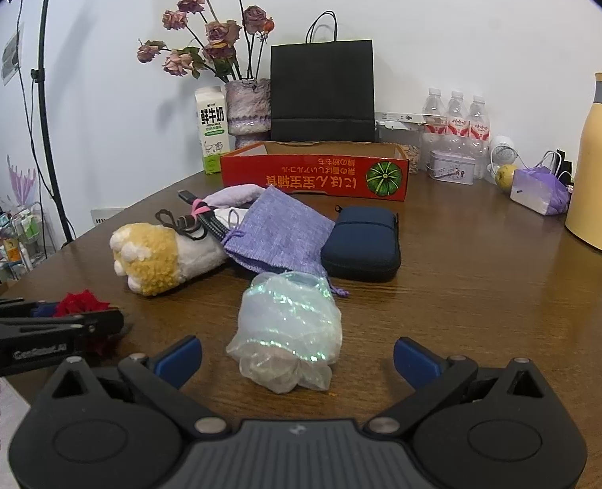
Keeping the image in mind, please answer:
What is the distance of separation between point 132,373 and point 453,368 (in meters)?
0.10

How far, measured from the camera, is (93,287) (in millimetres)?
267

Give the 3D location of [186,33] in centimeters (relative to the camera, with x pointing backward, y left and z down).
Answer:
(-72.3, 36.4, -69.4)

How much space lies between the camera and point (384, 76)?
671 millimetres

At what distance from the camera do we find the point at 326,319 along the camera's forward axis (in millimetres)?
145

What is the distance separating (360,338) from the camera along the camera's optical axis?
197 millimetres

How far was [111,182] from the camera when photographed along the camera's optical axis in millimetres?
1055

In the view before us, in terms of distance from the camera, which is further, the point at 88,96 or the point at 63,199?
the point at 63,199

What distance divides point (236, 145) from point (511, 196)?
68.4 centimetres

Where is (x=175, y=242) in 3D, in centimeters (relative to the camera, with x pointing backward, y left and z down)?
(-24.2, 11.0, -0.3)

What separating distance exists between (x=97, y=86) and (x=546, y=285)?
1.45m

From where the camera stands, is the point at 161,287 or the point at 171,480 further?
the point at 161,287

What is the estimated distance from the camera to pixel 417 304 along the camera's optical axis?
0.23 metres

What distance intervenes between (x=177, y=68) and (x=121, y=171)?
25.09 inches

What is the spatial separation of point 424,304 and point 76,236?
169.8cm

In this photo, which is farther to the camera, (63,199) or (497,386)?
(63,199)

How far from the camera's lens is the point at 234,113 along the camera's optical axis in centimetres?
69.1

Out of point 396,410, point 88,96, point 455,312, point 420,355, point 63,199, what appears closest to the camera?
point 396,410

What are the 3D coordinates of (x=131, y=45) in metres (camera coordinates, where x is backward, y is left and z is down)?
(-0.769, 0.616, -0.751)

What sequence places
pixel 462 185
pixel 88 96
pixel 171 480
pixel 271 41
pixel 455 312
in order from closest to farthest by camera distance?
pixel 171 480 < pixel 455 312 < pixel 462 185 < pixel 271 41 < pixel 88 96

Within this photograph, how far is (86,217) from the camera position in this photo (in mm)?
1194

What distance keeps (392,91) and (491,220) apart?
465 millimetres

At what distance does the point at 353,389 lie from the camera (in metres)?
0.16
